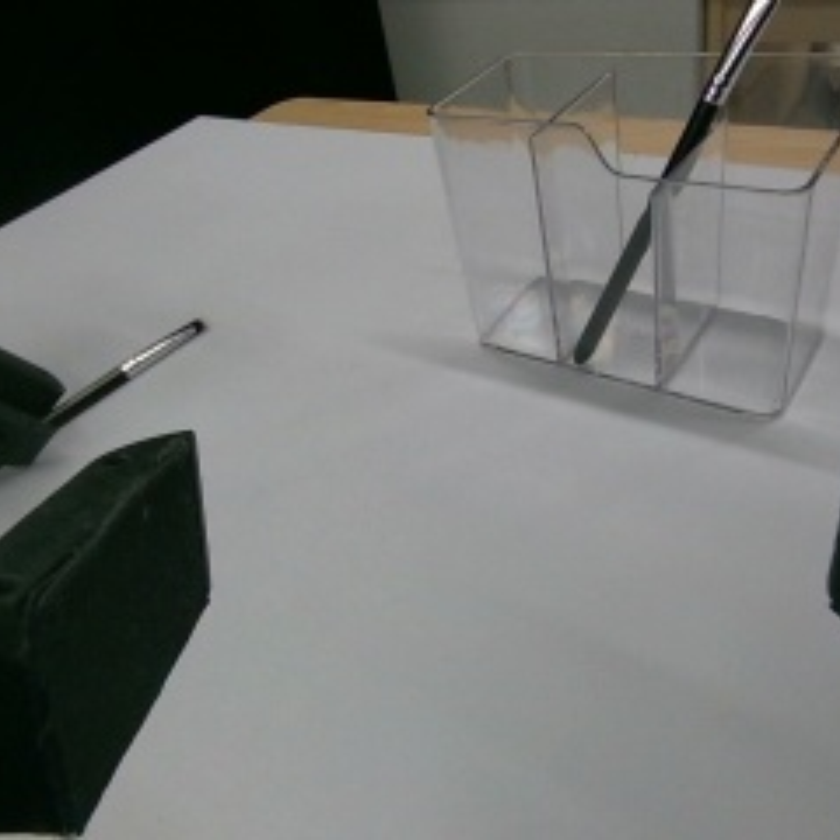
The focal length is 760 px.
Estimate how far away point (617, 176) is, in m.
0.230
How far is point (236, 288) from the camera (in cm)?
40.7
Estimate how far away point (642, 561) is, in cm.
22.8
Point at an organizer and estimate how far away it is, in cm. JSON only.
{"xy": [558, 131], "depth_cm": 23.2}
